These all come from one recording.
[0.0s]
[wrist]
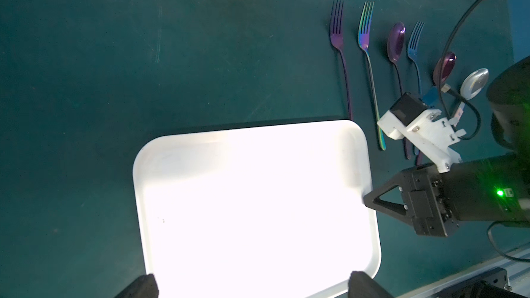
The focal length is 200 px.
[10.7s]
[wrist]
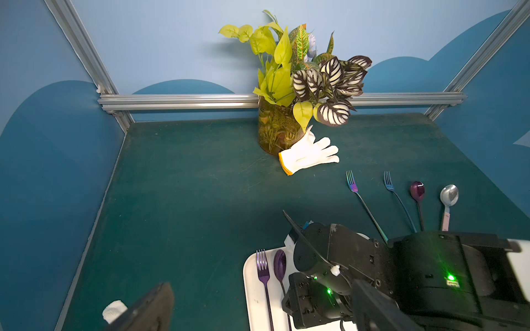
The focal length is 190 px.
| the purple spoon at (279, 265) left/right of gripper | right |
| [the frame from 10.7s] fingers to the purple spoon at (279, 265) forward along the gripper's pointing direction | 201 millimeters |
